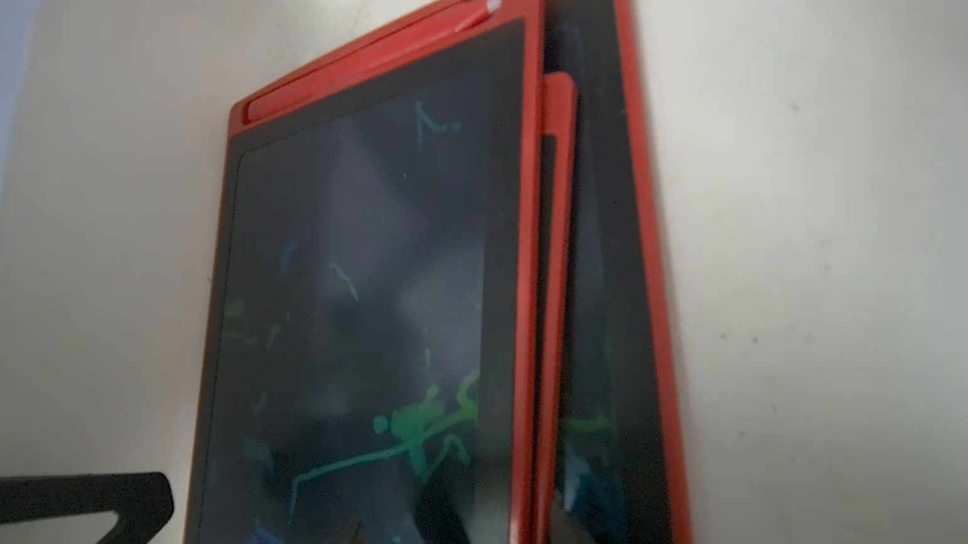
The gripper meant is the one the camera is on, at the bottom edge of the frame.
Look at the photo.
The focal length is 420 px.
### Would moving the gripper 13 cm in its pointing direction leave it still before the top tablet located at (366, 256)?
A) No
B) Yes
A

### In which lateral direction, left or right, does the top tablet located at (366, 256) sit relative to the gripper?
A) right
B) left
B

